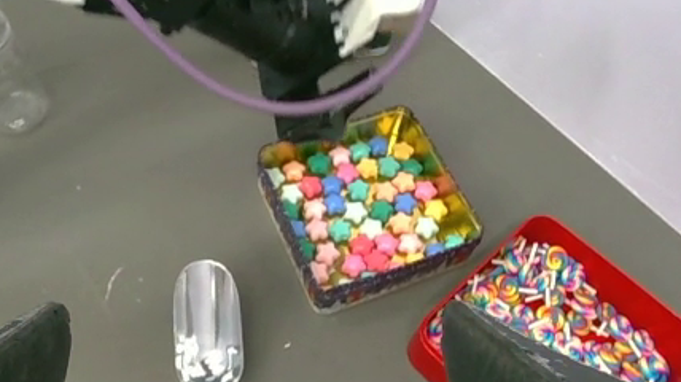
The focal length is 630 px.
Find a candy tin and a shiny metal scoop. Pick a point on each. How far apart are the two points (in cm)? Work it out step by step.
Candy tin: at (371, 212), depth ≈ 63.3 cm
Shiny metal scoop: at (204, 307), depth ≈ 54.0 cm
Offset across the image ≈ 18.1 cm
Depth offset = 63.3 - 54.0 = 9.3 cm
Straight-line distance = √(offset across the image² + depth offset²) = √(18.1² + 9.3²) = 20.3 cm
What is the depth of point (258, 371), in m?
0.567
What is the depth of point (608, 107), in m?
0.637
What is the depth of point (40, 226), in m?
0.636
